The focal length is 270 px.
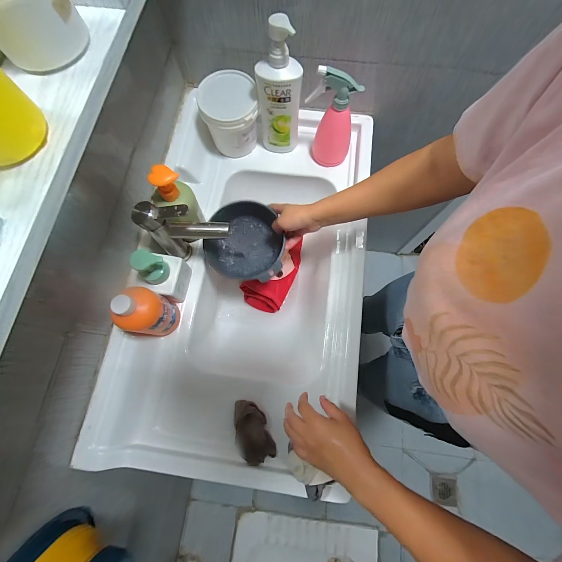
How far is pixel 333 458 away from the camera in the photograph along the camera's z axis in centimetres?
34.3

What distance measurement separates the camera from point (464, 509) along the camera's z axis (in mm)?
1095

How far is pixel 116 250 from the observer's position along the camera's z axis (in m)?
0.470

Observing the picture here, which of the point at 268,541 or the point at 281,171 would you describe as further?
the point at 268,541

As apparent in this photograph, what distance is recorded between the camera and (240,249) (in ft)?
1.974

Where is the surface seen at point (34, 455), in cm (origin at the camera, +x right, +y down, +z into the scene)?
(-34.9, 24.8, 38.0)

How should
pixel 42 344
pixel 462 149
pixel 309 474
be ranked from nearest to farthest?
pixel 462 149
pixel 42 344
pixel 309 474

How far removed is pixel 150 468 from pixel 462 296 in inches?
21.19

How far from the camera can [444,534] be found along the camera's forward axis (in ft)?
0.894

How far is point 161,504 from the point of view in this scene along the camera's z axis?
3.287 ft

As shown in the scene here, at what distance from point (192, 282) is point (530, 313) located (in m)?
0.529

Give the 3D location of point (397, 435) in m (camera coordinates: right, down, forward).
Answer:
(0.505, 0.669, 1.161)

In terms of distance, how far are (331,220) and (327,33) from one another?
36.9 centimetres

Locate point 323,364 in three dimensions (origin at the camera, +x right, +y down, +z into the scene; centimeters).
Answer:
(8.5, 16.7, 53.6)

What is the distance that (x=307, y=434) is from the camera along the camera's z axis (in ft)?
1.242

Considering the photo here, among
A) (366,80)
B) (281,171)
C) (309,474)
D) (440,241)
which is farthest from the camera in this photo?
(281,171)

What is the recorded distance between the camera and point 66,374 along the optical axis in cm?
40.8

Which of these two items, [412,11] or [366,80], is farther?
[366,80]

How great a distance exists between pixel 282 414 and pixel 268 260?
31.0cm

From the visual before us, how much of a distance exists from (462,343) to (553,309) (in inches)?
2.53

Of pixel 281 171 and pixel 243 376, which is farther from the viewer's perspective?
pixel 281 171

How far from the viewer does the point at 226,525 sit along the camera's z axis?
3.743 ft

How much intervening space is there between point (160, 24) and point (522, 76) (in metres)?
0.610
